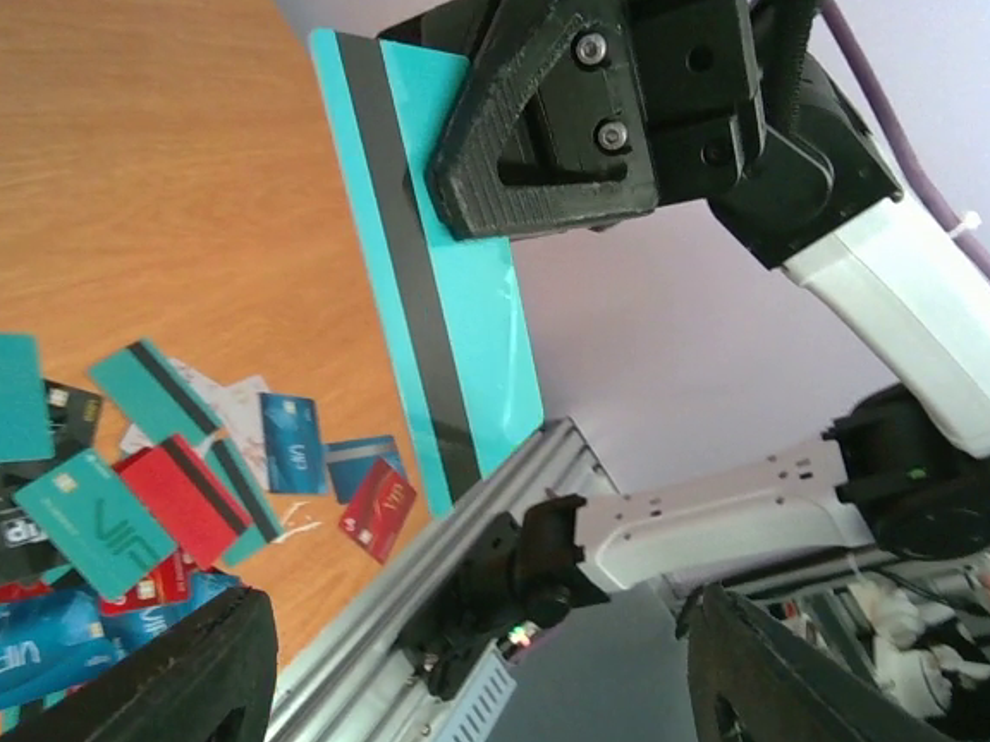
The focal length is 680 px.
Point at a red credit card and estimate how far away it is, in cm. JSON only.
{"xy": [373, 519], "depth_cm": 57.6}
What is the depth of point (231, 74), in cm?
67.0
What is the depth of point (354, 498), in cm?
56.9
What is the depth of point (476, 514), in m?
0.674
